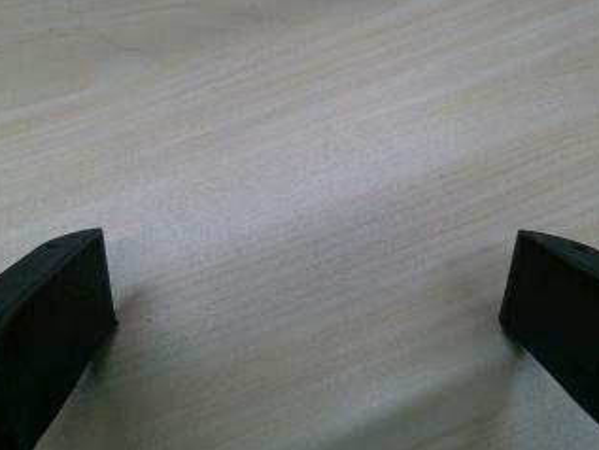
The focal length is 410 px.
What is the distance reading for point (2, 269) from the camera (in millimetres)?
106

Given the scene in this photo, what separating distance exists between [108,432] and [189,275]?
42 mm

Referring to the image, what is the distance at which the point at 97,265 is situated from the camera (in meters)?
0.08

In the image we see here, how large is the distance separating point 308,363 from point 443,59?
10.9 cm

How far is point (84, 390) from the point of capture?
0.10 metres

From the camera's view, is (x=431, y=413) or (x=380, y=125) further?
(x=380, y=125)

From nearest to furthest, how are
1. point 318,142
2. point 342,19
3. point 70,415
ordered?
point 70,415 → point 318,142 → point 342,19

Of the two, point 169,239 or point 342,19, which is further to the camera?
point 342,19

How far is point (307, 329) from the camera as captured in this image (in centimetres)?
10.6

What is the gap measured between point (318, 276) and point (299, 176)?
0.03 metres

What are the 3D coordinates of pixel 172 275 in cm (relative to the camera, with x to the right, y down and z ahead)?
(-3.4, 1.3, 10.8)

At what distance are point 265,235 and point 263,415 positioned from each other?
0.150 ft

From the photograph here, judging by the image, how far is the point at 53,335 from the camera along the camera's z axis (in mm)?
65

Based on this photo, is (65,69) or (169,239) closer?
(169,239)

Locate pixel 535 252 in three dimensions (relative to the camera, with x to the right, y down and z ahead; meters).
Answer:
(0.046, 0.005, 0.083)

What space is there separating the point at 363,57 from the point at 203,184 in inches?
2.80

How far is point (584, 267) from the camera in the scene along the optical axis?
2.81 inches

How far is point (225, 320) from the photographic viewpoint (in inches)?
4.13

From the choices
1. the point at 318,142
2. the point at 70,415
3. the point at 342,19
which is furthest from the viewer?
the point at 342,19

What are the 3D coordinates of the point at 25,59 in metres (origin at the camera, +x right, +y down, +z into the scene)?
(-0.095, -0.057, 0.134)

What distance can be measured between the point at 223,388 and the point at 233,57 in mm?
105

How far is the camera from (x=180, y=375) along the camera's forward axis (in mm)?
99

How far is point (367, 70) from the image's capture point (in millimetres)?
139
